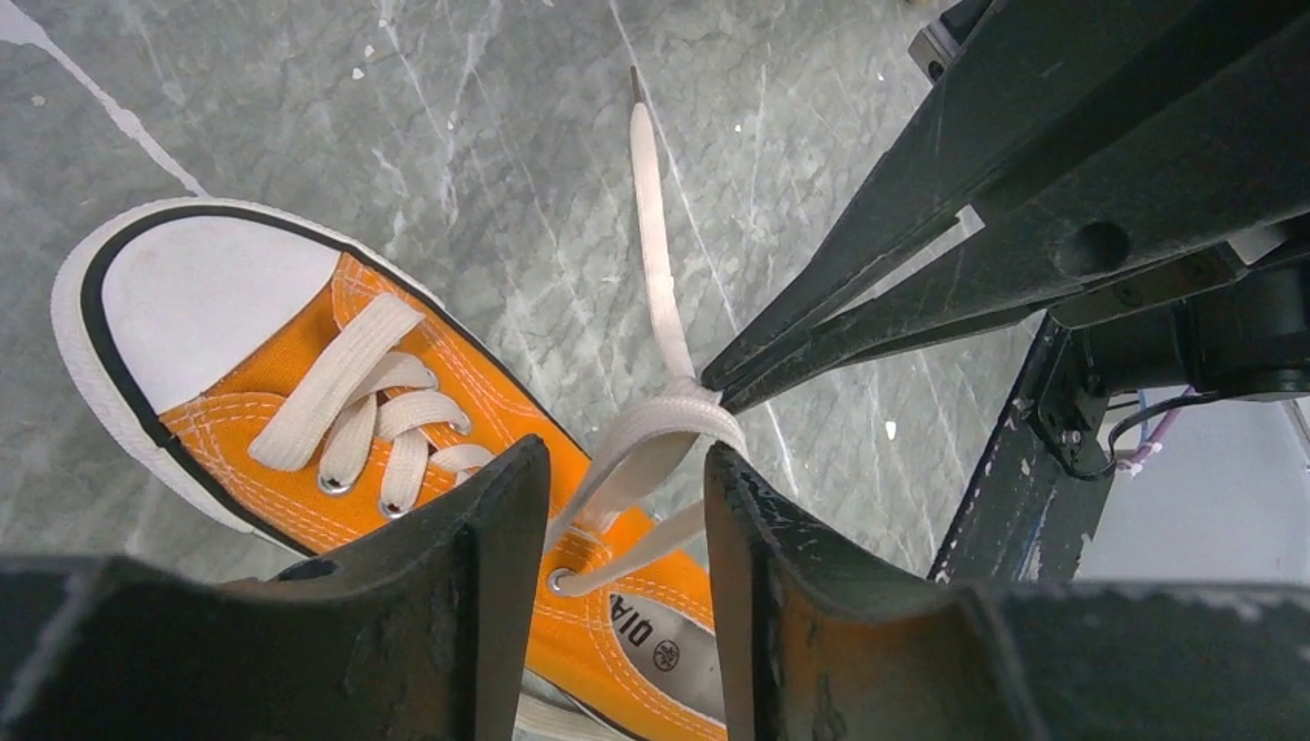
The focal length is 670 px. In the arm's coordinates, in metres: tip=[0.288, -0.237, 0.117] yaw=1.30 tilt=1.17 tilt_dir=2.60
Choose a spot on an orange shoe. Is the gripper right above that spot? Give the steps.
Orange shoe: pixel (285, 377)
Spot straight below the gripper: (626, 452)
Error right in the image ≈ -0.067 m
Error up in the image ≈ 0.020 m
Image right, in the arm's axes = (cos(yaw), sin(yaw)) = (cos(1.30), sin(1.30)) = (0.267, 0.964)
Image up, in the arm's axes = (-sin(yaw), cos(yaw)) = (-0.964, 0.267)
Move = error right · image right + error up · image up = -0.067 · (0.267, 0.964) + 0.020 · (-0.964, 0.267) = (-0.037, -0.059) m
Goal = tip + move = (0.288, -0.237) + (-0.037, -0.059) = (0.251, -0.296) m
Length of the move = √((-0.037)² + (-0.059)²) = 0.070 m
Lined up (within 0.02 m)? 0.070 ≥ 0.02, so no
